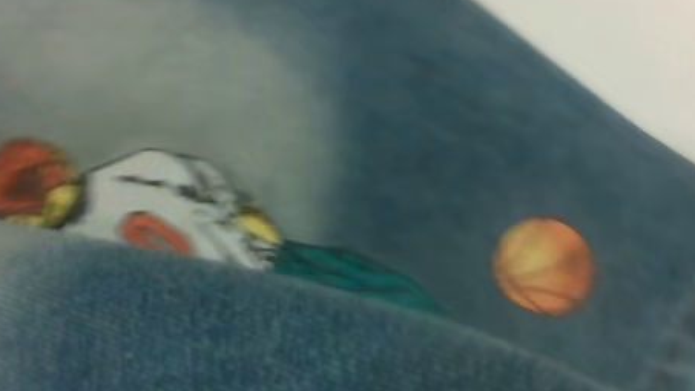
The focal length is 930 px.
Please work out how wide the orange basketball located at (543,266) is. In mm, please. Leave out the unit.
Answer: 31
Give me the depth of the orange basketball located at (543,266). In mm, please. Leave out the unit.
Answer: 288
